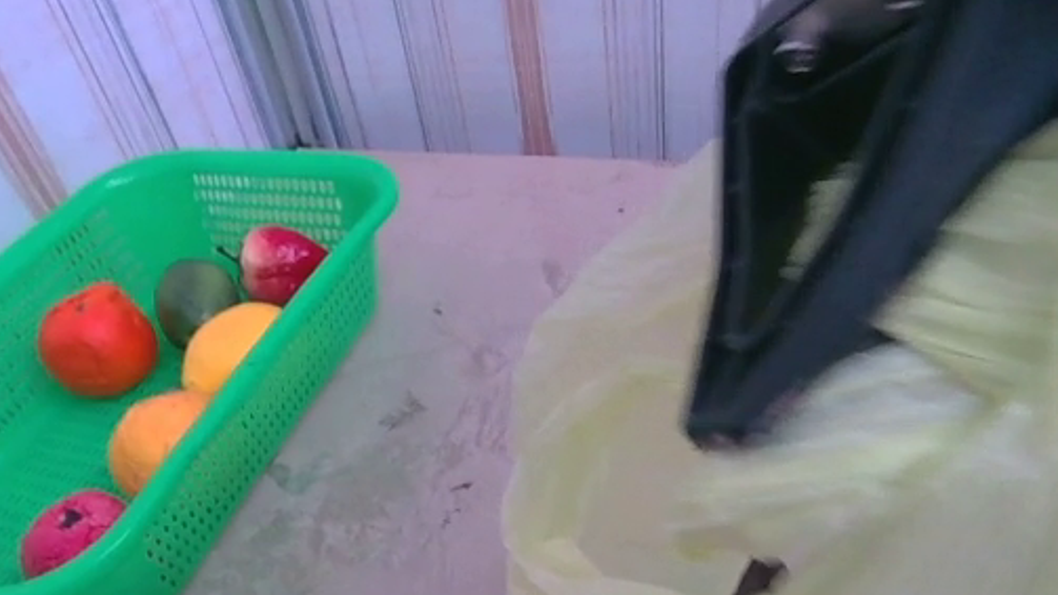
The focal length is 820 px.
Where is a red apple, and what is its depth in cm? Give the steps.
Location: (68, 528)
Edge pixels: (21, 562), (112, 496)
Apparent size = √((112 - 21)² + (562 - 496)²) = 112 px
Actual size ≈ 5.4 cm
Distance = focal length × actual size / apparent size = 820 × 5.4 / 112 = 39.5 cm
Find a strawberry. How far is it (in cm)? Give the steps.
Location: (278, 259)
Edge pixels: (249, 292), (297, 231)
Apparent size = √((297 - 249)² + (292 - 231)²) = 78 px
Actual size ≈ 5.6 cm
Distance = focal length × actual size / apparent size = 820 × 5.6 / 78 = 58.9 cm
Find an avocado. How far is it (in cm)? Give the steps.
Location: (192, 297)
Edge pixels: (159, 321), (224, 267)
Apparent size = √((224 - 159)² + (321 - 267)²) = 85 px
Actual size ≈ 5.8 cm
Distance = focal length × actual size / apparent size = 820 × 5.8 / 85 = 56.0 cm
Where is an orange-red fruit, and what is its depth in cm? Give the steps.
Location: (99, 337)
Edge pixels: (66, 297), (128, 390)
Apparent size = √((128 - 66)² + (390 - 297)²) = 112 px
Actual size ≈ 7.4 cm
Distance = focal length × actual size / apparent size = 820 × 7.4 / 112 = 54.2 cm
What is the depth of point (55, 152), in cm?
62.3
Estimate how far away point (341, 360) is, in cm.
55.8
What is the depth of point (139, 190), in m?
0.64
